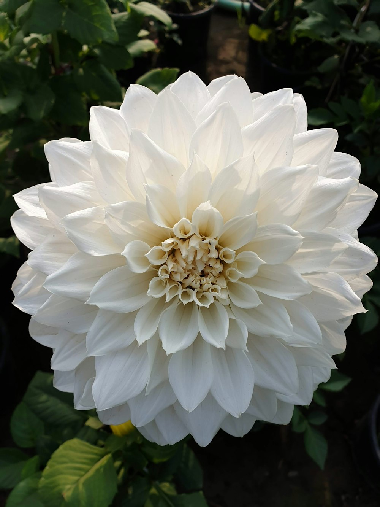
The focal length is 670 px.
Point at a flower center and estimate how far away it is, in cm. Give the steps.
Pixel: (190, 269)
Opposite edges: (152, 266), (225, 271)
Apparent size = sqrt((225 - 152)**2 + (271 - 266)**2) = 73 px
Physical size ~ 4.2 cm
Depth = focal length * physical size / apparent size = 670 * 4.2 / 73 = 38.5 cm
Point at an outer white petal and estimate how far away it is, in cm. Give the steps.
Pixel: (81, 275)
Opposite edges: (48, 289), (121, 256)
Apparent size = sqrt((121 - 48)**2 + (289 - 256)**2) = 80 px
Physical size ~ 4.4 cm
Depth = focal length * physical size / apparent size = 670 * 4.4 / 80 = 36.9 cm
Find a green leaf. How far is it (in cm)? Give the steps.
Pixel: (51, 402)
Opposite edges: (30, 383), (79, 425)
Apparent size = sqrt((79 - 30)**2 + (425 - 383)**2) = 65 px
Physical size ~ 5.0 cm
Depth = focal length * physical size / apparent size = 670 * 5.0 / 65 = 51.5 cm
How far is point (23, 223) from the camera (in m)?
0.391
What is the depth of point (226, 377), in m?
0.375
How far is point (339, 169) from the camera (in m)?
0.390
